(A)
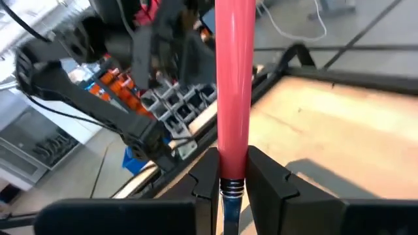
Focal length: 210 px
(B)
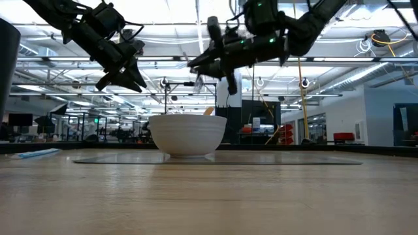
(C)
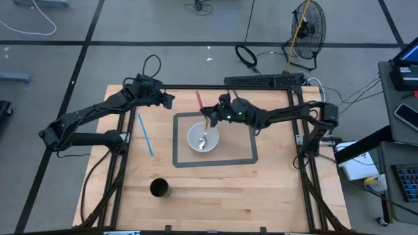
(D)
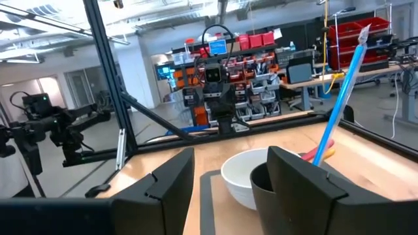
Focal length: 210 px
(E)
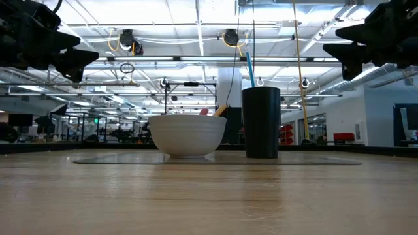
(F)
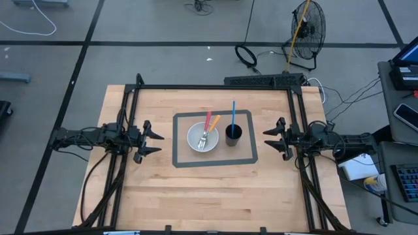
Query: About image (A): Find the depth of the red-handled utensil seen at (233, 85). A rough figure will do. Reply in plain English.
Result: The camera is 81mm from the red-handled utensil seen at (233, 85).
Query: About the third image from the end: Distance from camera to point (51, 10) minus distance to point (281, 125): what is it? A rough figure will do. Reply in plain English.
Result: Around 2734mm, I think.
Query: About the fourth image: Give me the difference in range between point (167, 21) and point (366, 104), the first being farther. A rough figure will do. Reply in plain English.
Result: Point (167, 21) sits 1371mm further back.
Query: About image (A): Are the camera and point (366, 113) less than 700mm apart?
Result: yep
